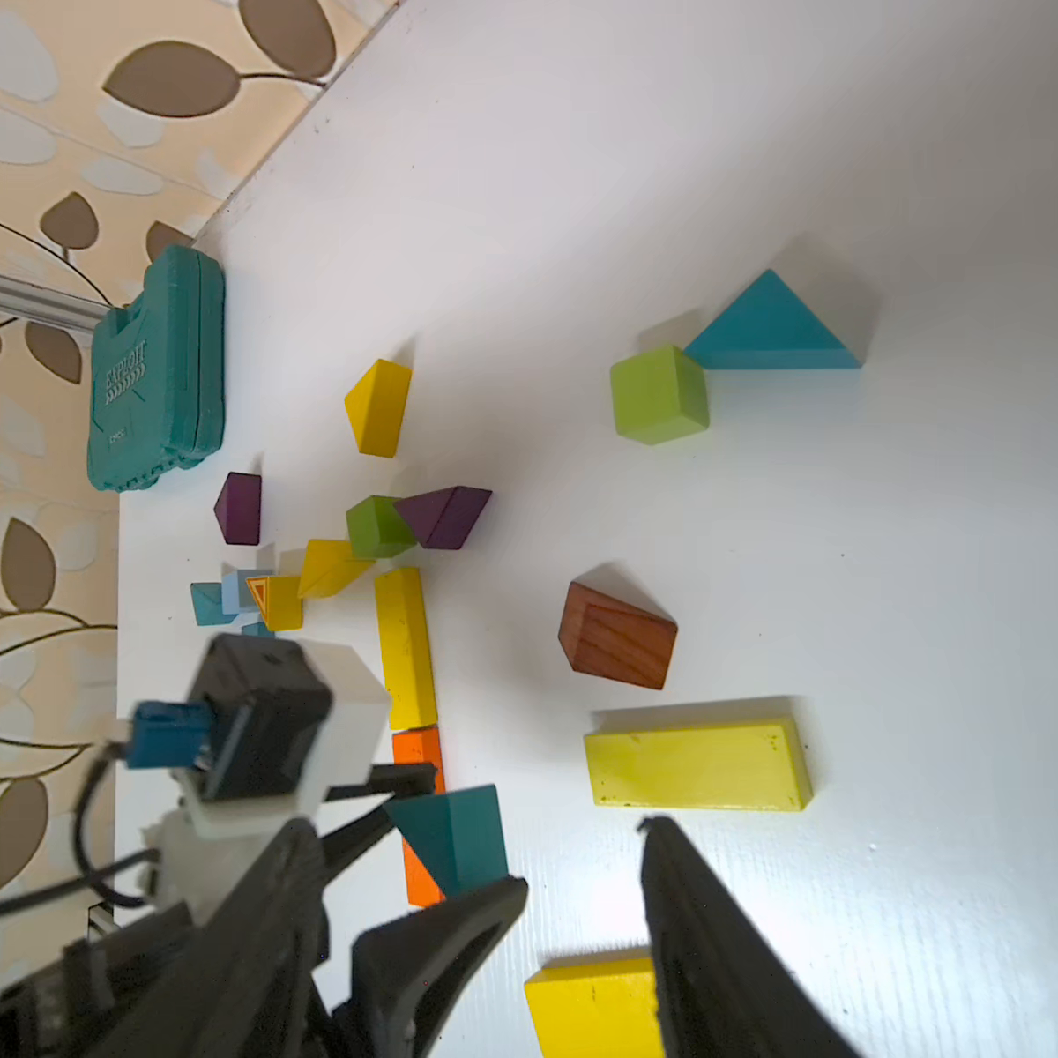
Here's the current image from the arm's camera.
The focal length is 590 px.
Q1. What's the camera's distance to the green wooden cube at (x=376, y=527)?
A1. The green wooden cube at (x=376, y=527) sits about 36.2 cm away.

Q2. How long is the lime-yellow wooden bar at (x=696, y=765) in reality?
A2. Around 8.9 cm long.

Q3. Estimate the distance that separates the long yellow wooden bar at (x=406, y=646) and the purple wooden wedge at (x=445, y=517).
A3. Approximately 8.3 cm.

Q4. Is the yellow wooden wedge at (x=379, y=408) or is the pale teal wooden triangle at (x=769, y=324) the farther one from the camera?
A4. The more distant is the yellow wooden wedge.

